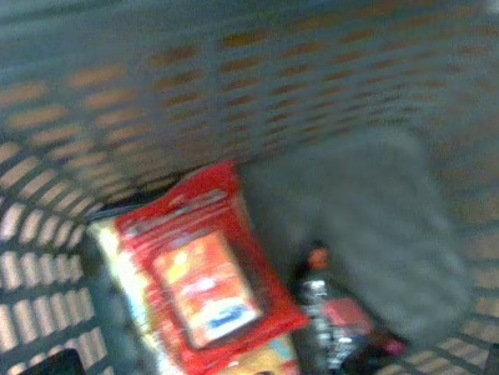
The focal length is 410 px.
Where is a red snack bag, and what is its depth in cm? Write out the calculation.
Position in the image: (225, 308)
Opposite edges: (167, 192), (245, 352)
Span in pixels = √((245 - 167)² + (352 - 192)²) = 178 px
Real span ≈ 15.0 cm
Distance from the camera = focal length × real span / span in pixels = 410 × 15.0 / 178 = 34.6 cm
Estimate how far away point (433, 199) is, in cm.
42.5
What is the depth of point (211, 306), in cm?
33.3
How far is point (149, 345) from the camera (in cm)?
33.9
